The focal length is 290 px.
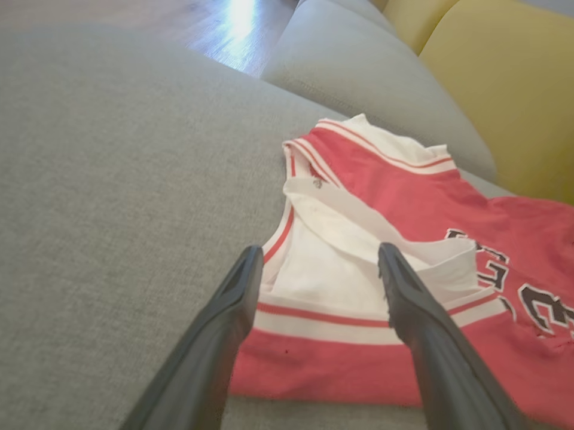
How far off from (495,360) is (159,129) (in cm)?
27.3

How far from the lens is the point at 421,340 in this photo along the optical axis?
0.222ft

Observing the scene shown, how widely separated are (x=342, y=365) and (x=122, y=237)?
0.12 meters

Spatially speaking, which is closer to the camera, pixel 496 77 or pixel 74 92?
pixel 74 92

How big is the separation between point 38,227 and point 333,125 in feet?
0.77

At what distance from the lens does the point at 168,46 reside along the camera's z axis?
13.96 inches

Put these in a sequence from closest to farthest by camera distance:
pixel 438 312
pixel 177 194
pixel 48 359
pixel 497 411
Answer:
pixel 497 411, pixel 438 312, pixel 48 359, pixel 177 194

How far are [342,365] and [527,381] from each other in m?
0.13

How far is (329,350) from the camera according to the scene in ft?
0.43

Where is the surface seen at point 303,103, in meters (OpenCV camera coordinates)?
(0.021, -0.137, 0.362)

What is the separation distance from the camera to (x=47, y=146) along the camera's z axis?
18.3 centimetres

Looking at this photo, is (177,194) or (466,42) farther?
(466,42)

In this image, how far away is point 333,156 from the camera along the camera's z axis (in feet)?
0.87

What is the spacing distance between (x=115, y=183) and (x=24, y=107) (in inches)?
3.59

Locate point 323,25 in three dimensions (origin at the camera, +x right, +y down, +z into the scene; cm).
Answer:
(10.2, -52.9, 82.3)

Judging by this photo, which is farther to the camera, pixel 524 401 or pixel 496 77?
pixel 496 77

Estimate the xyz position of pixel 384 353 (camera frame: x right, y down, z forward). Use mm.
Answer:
(48, 69, 138)

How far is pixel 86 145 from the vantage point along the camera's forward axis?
19.2 centimetres

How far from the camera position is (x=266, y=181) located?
219 millimetres

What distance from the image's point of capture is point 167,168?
0.650 ft

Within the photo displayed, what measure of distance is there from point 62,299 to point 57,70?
0.680 feet

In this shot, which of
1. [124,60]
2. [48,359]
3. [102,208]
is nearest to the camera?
[48,359]

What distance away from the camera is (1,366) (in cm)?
10.9
